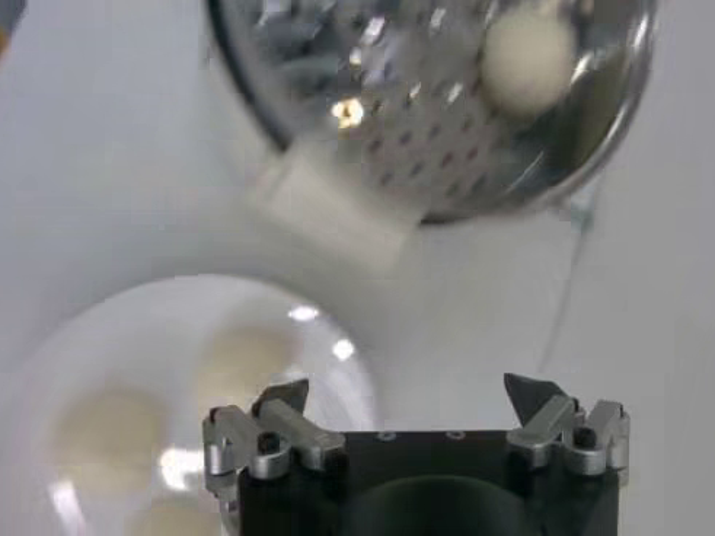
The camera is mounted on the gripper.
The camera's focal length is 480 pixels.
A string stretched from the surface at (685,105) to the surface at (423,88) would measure 52cm.
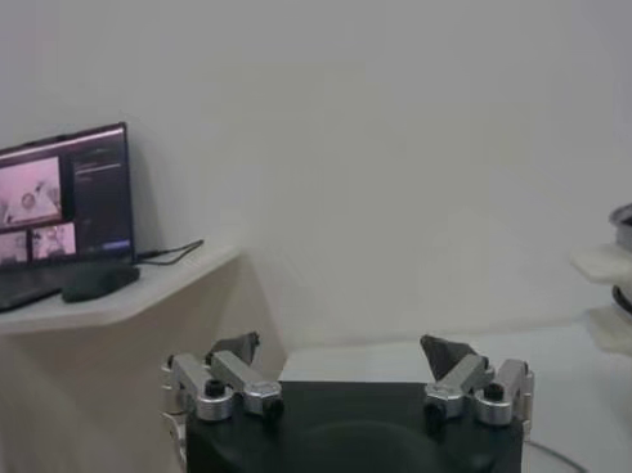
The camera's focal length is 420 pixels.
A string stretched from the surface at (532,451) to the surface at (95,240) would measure 75cm.
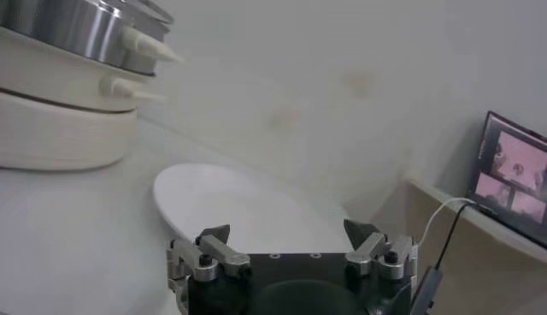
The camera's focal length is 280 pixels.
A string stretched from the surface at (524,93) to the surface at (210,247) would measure 98cm.
